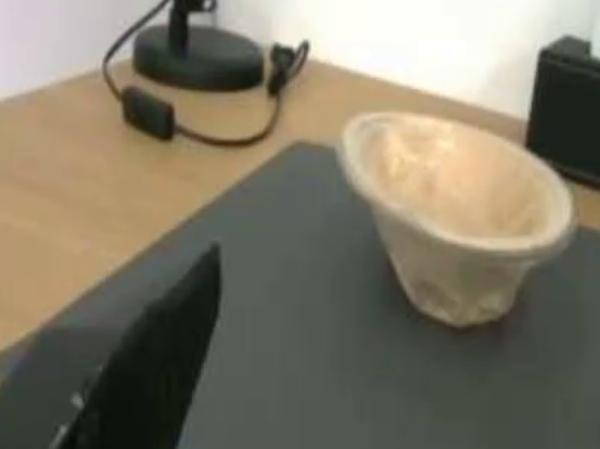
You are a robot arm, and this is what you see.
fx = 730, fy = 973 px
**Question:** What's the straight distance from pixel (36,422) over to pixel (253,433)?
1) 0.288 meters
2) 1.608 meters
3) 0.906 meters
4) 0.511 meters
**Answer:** 1) 0.288 meters

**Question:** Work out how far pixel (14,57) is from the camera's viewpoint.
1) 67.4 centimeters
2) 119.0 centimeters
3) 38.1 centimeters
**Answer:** 2) 119.0 centimeters

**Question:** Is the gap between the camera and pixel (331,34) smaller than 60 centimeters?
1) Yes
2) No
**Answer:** 2) No

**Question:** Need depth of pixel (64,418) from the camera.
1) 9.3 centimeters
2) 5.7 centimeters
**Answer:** 1) 9.3 centimeters

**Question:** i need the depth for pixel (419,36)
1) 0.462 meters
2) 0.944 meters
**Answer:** 2) 0.944 meters

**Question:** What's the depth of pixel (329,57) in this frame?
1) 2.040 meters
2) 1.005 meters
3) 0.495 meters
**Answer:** 2) 1.005 meters

